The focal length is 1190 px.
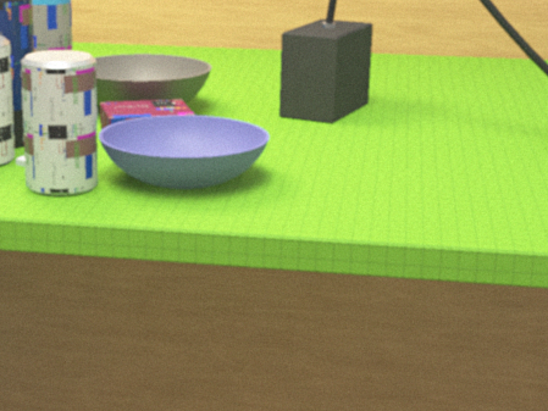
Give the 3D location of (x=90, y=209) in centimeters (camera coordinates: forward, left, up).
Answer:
(102.2, 15.9, -0.3)

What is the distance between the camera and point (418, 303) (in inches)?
73.95

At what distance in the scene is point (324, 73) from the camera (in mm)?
1327

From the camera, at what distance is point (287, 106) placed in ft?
4.448

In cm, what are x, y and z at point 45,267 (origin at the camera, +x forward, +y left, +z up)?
(193.1, 37.5, -10.2)

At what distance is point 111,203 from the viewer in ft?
3.413

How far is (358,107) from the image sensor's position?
1407 millimetres

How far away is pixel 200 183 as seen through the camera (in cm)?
106.6

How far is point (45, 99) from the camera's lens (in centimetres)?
102.1

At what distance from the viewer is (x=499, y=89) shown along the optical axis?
154.0 centimetres

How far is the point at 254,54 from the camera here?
174.4cm
